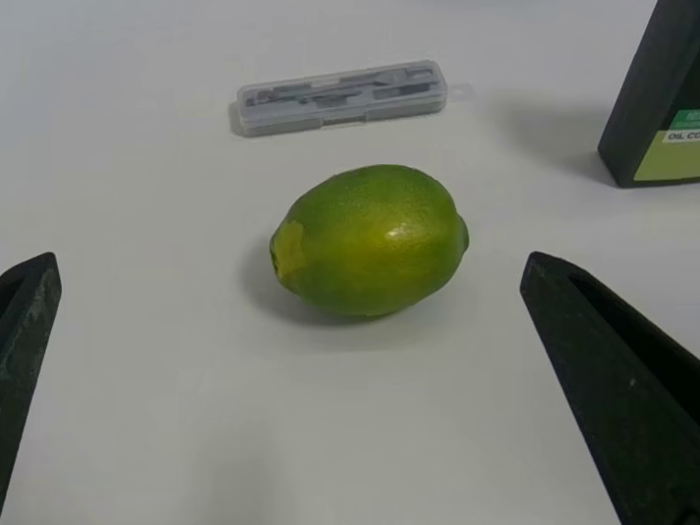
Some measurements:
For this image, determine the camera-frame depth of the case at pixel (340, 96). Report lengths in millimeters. 394 millimeters from the camera.
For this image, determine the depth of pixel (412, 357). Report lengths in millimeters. 291 millimeters from the camera.
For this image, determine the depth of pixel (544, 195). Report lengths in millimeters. 357 millimeters from the camera.
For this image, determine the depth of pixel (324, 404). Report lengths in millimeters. 275 millimeters from the camera.
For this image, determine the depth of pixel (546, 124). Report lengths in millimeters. 395 millimeters from the camera.
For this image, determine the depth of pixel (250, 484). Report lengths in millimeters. 250 millimeters from the camera.
